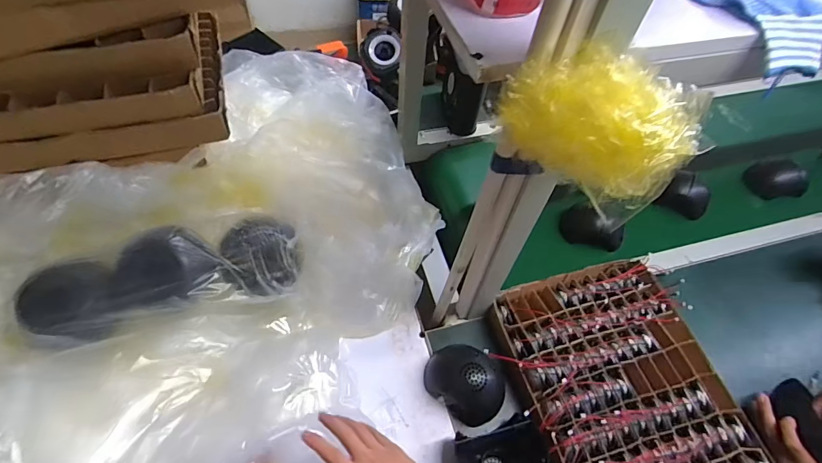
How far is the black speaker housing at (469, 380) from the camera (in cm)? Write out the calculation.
Opposite edges: (466, 344), (466, 426)
Physical size ≈ 12.9 cm
Size in the image = 426 − 344 = 82 px
Focal length ≈ 420 px
Distance = focal length × physical size ÷ size in the image = 420 × 12.9 ÷ 82 = 66.1 cm
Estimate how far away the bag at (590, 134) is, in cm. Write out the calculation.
Opposite edges: (522, 65), (670, 181)
Physical size ≈ 14.4 cm
Size in the image = √((670 − 522)² + (181 − 65)²) = 188 px
Distance = focal length × physical size ÷ size in the image = 420 × 14.4 ÷ 188 = 32.2 cm
